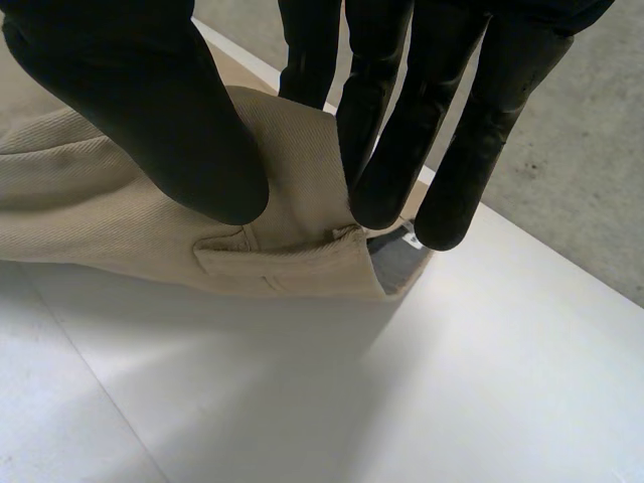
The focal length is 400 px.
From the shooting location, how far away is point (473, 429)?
7.83 inches

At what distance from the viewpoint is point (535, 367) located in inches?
10.47

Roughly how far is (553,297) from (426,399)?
260mm

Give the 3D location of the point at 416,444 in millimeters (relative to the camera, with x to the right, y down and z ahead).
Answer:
(44, 94, 179)

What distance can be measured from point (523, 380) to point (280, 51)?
2.205 ft

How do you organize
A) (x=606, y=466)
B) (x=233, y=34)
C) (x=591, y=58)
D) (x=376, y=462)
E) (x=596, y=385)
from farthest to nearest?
(x=233, y=34) → (x=591, y=58) → (x=596, y=385) → (x=606, y=466) → (x=376, y=462)

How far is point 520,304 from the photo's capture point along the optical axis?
0.342 metres

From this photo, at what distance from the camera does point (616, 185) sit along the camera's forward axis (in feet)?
1.577

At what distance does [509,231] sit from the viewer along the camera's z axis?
20.47 inches

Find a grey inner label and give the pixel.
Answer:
(397, 264)

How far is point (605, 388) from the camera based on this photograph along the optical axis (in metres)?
0.284

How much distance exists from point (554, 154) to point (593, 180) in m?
0.055

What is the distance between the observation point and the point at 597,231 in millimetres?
502

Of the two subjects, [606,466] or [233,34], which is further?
[233,34]

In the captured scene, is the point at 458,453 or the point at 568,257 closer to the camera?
the point at 458,453

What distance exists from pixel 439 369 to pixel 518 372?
0.067 meters

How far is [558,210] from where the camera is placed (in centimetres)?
52.2

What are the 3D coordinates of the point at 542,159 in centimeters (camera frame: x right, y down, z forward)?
(29.7, -10.4, 52.1)
